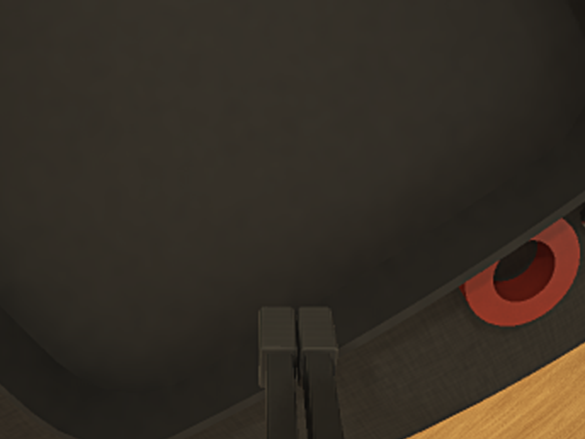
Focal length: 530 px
Q1. From where this photo was taken, how far away is the spot at [369, 291]? Answer in a sentence.
A1. I'd estimate 22.2 cm.

Q2. Who's closer to the camera, the spot at [337, 51] or the spot at [189, 288]? Tell me briefly.
A2. The spot at [337, 51].

Q3. Measure the spot at [189, 288] to the spot at [113, 164], straight line. Tell me briefly.
A3. Close to 6.6 cm.

Q4. Quick one: depth of the spot at [113, 164]? Answer in a sentence.
A4. Its depth is about 20.9 cm.

Q5. From where the camera stands, is the spot at [72, 286] or the spot at [130, 80] closer? Answer in a sentence.
A5. The spot at [130, 80] is closer to the camera.

Q6. Guess how far the spot at [417, 33] is from the lens. Tell me briefly.
A6. About 19.3 cm from the camera.

Q7. Tell me the distance between the spot at [369, 291] and the spot at [337, 51]. Tell me briefly.
A7. Around 10.0 cm, point to point.

Q8. Could you tell me how far apart the spot at [417, 33] and the spot at [130, 80] really are? Tell me briefly.
A8. roughly 11.4 cm

